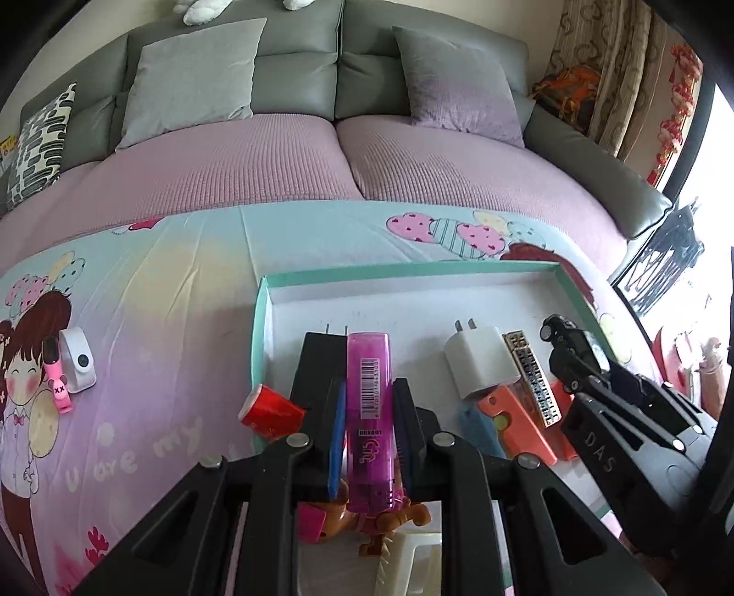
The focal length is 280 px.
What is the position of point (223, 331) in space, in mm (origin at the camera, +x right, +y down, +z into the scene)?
(-105, 11, 190)

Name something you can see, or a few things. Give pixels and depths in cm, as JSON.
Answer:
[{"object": "cartoon-print cloth", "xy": [152, 293], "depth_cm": 19.7}, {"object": "pink lighter", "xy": [368, 412], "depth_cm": 11.1}]

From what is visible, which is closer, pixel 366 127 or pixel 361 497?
pixel 361 497

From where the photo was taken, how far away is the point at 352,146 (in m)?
0.534

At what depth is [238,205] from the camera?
0.313 m

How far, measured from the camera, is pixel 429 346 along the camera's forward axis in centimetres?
20.2

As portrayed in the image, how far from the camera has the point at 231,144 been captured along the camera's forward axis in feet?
1.372

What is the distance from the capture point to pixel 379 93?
64.2cm

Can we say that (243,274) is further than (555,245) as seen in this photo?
No

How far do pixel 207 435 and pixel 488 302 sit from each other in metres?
0.242

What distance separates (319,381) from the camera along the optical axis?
0.148 meters

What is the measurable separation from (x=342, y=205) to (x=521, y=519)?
325mm

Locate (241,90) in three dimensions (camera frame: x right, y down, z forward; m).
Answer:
(-0.320, -0.580, 0.496)

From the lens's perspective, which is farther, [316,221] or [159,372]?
[316,221]

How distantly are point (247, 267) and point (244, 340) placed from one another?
0.240 feet

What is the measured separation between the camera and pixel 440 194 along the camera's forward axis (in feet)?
1.294

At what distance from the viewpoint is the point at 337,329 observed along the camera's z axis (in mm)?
200

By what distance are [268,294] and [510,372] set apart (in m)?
0.176
